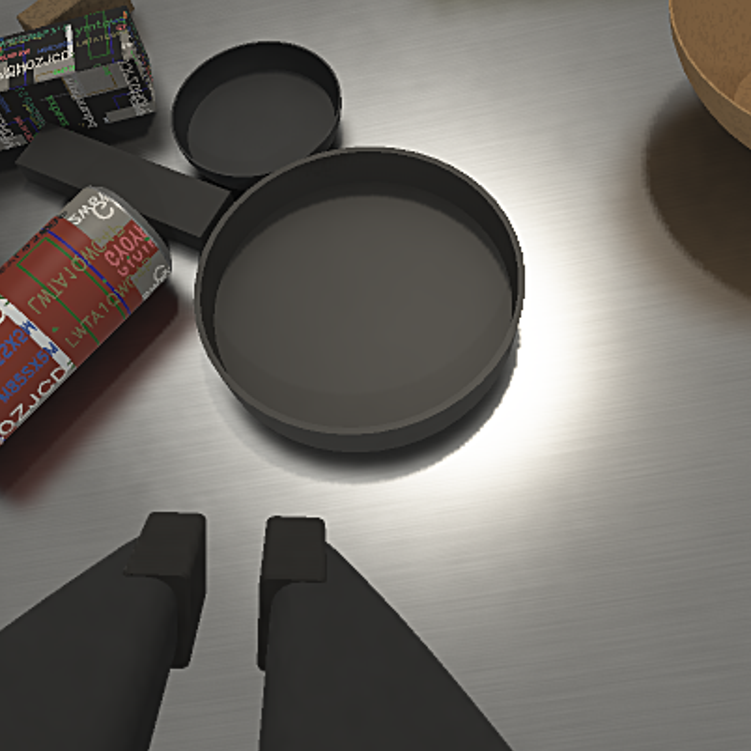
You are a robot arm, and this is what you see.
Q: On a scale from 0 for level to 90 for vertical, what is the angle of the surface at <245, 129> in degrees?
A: 0°
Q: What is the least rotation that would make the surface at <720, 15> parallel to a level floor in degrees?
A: 51°
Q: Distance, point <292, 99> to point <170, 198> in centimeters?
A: 8.7 cm
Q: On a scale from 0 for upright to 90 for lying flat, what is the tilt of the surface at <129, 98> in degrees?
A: 0°
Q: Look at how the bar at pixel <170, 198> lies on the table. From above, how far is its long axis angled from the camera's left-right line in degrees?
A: 27°
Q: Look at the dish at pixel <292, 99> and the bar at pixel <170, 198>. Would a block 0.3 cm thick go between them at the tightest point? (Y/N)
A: Y
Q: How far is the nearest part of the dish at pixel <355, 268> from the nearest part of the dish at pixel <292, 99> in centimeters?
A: 0.5 cm
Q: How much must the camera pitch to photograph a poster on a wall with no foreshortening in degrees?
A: 65°
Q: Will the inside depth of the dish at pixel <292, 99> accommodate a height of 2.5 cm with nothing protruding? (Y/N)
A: N
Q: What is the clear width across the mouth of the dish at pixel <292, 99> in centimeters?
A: 8.4 cm
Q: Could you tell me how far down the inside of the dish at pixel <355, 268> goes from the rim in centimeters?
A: 2.1 cm
